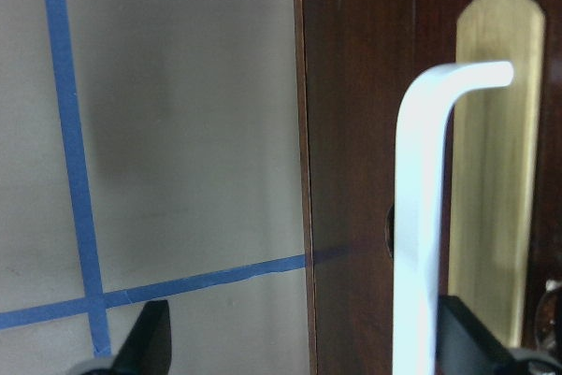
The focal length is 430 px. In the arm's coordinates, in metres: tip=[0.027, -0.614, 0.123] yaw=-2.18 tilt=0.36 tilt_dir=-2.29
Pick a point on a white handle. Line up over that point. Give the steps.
White handle: at (427, 103)
Going straight down, the gripper lands at: (216, 215)
Gap right in the image: about 0.022 m
Gap up in the image: about 0.075 m
Image right, in the arm's axes = (cos(yaw), sin(yaw)) = (cos(-2.18), sin(-2.18)) = (-0.572, -0.820)
Image up, in the arm's axes = (-sin(yaw), cos(yaw)) = (0.820, -0.572)
Move = gap right * image right + gap up * image up = 0.022 * (-0.572, -0.820) + 0.075 * (0.820, -0.572) = (0.049, -0.061) m
Target = tip + move = (0.027, -0.614) + (0.049, -0.061) = (0.076, -0.675) m
Distance to move = sqrt(0.049^2 + (-0.061)^2) = 0.078 m
Lined up before the move (within 0.02 m)? 0.078 >= 0.02, so no
